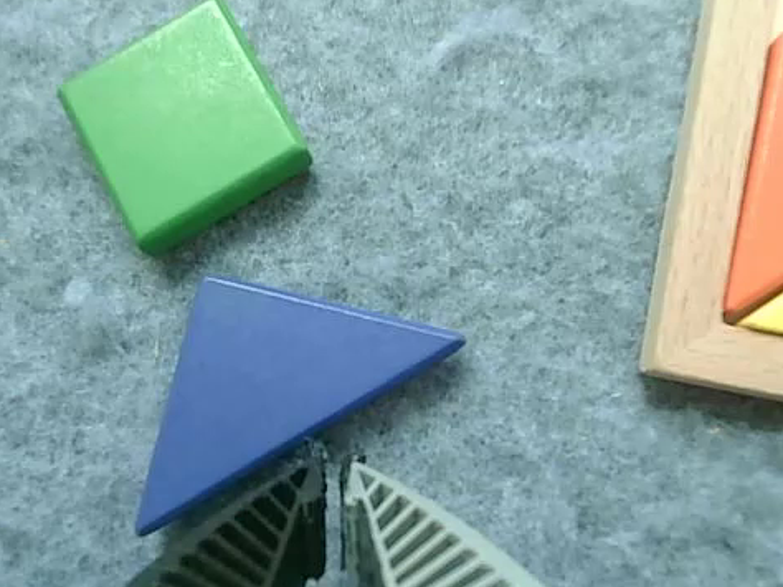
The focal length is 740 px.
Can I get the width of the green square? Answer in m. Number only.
0.034
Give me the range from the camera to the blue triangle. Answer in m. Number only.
0.127
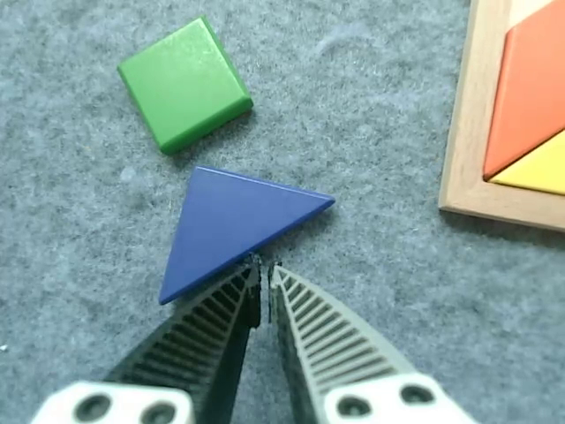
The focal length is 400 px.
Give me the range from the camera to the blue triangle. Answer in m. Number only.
0.127
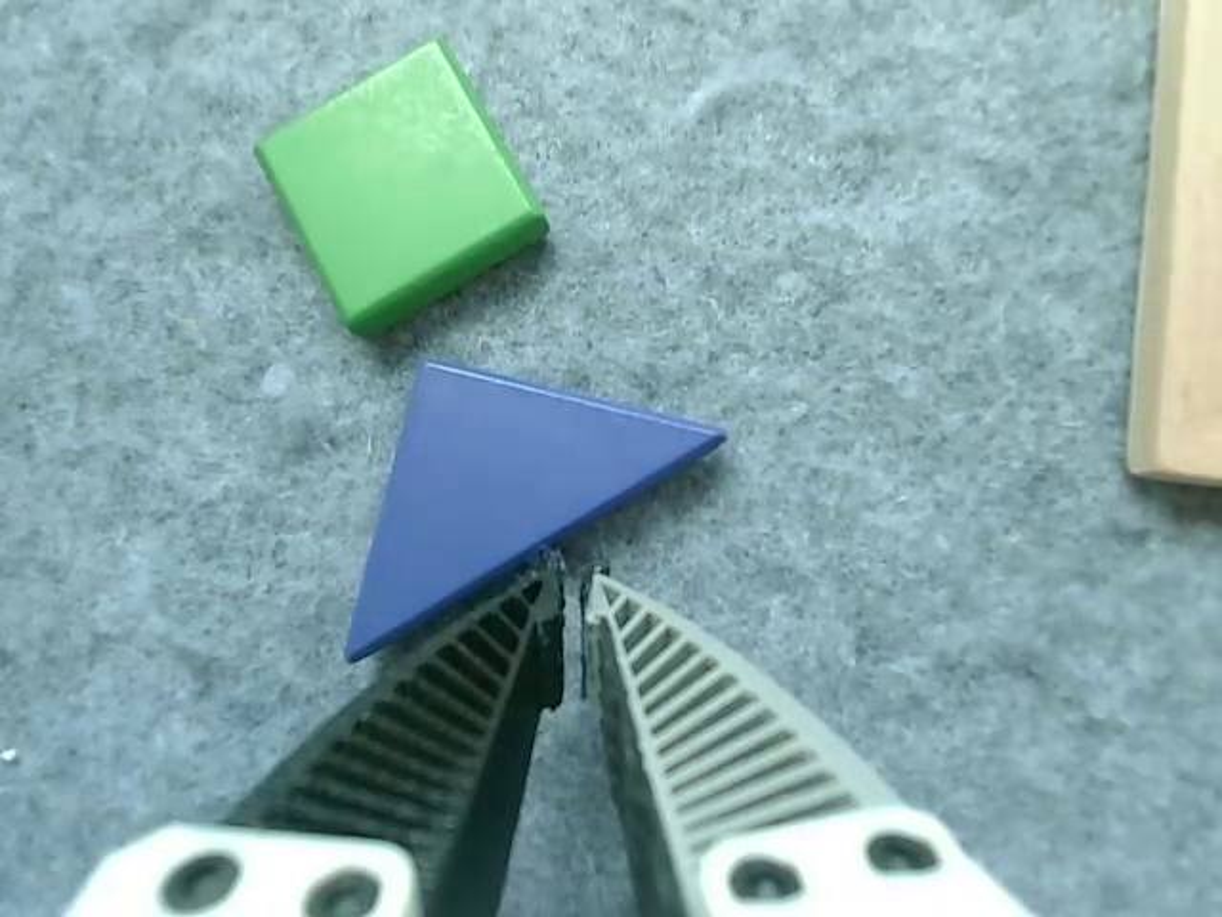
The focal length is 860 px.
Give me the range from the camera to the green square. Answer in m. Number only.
0.134
